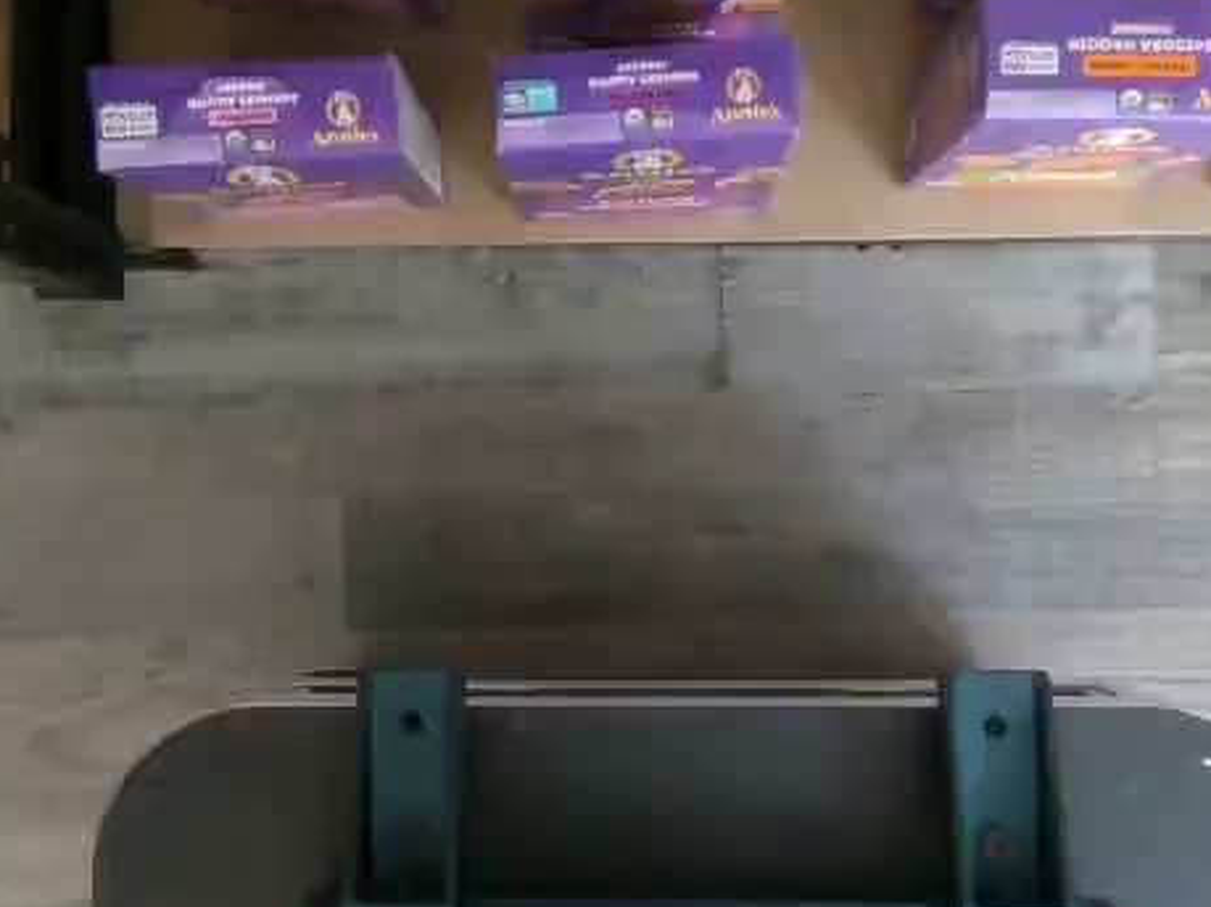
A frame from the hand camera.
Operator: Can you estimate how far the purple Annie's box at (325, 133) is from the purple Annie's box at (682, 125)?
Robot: 16.5cm.
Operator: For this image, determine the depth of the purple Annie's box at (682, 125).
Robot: 73.6cm.
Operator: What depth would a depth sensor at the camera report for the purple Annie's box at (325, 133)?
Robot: 74.0cm.
